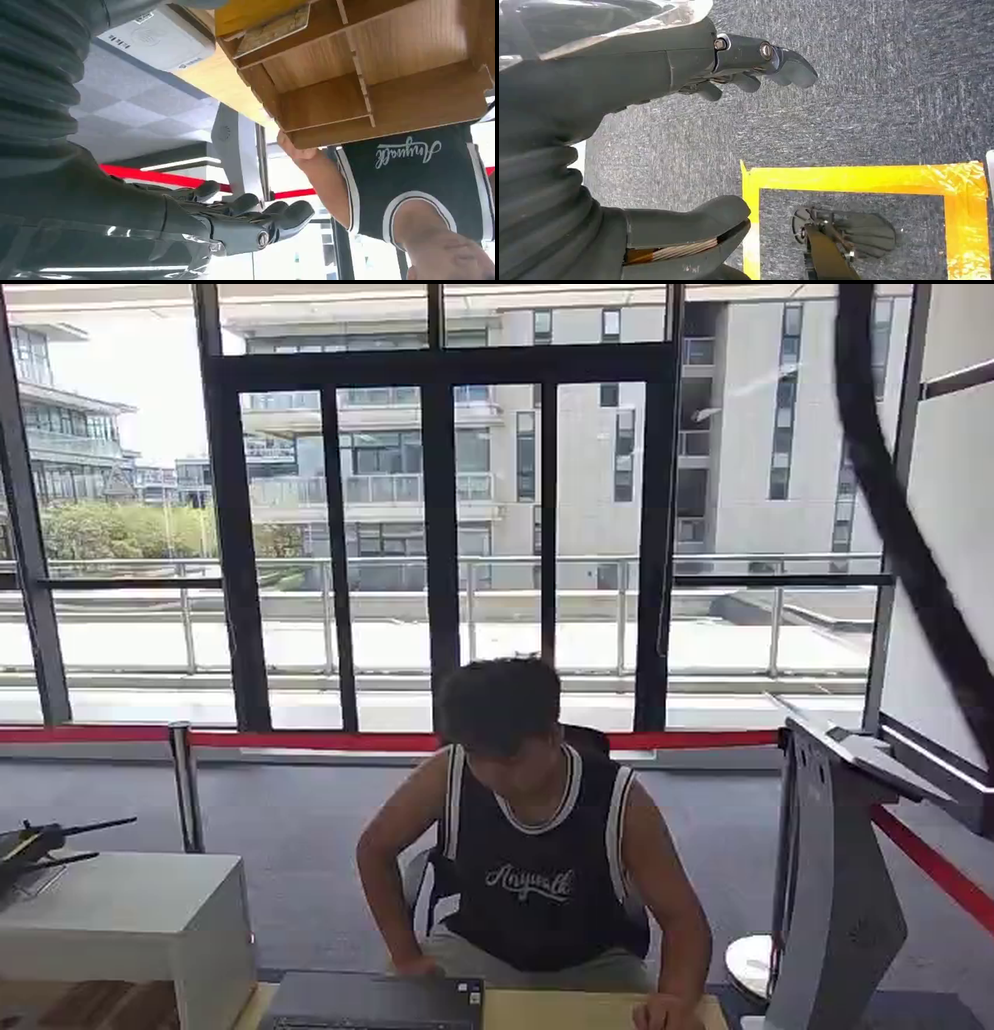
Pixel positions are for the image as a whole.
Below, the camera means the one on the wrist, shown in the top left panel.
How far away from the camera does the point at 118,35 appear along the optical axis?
257mm

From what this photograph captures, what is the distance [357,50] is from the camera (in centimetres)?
25.3
